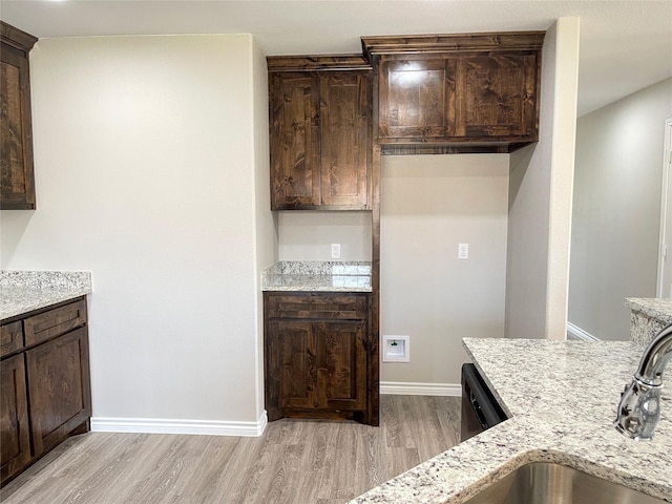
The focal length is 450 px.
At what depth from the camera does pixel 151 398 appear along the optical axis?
284 cm

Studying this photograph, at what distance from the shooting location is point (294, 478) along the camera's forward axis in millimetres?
2363

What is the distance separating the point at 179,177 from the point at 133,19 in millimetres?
861

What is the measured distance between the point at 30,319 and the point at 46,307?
0.12 meters

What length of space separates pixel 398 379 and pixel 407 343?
0.95 ft

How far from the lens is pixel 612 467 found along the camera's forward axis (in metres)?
0.87

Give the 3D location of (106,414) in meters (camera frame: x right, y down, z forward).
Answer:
(-1.47, 1.04, 2.86)

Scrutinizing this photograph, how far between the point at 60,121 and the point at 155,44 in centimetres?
74

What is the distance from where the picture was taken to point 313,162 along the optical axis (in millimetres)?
3037

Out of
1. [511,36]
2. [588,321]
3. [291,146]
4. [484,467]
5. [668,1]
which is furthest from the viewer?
[588,321]

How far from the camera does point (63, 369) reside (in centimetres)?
259

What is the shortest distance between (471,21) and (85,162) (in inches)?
93.3

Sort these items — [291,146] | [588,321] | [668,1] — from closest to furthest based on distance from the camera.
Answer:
1. [668,1]
2. [291,146]
3. [588,321]

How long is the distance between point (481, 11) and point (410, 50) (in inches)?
19.1

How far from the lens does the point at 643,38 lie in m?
2.60

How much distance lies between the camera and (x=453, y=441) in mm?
2734

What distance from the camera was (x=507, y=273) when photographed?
3238 millimetres

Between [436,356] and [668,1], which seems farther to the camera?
[436,356]

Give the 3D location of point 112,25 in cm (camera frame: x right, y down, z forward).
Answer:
(-123, -125, 247)

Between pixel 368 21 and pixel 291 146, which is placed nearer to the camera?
pixel 368 21

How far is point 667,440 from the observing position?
3.15ft

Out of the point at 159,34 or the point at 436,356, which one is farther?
the point at 436,356

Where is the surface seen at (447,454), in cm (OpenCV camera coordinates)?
(23, 41, 92)
